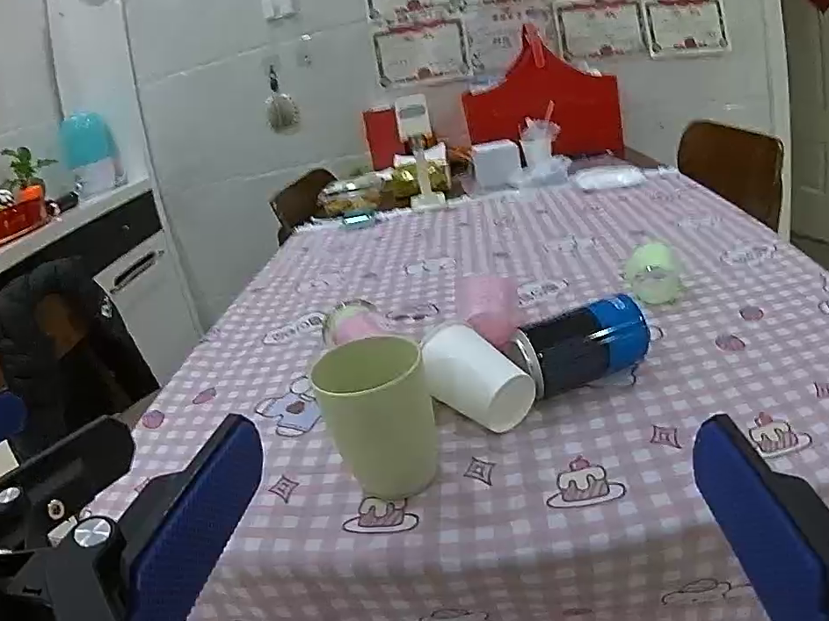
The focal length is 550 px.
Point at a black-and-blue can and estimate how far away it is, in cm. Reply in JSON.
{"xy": [597, 340], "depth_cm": 44.7}
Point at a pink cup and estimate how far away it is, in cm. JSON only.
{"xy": [484, 296], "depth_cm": 55.4}
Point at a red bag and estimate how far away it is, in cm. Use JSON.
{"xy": [587, 114], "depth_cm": 138.5}
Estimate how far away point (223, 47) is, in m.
1.476
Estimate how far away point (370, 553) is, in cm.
32.4
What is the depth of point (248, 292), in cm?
81.2
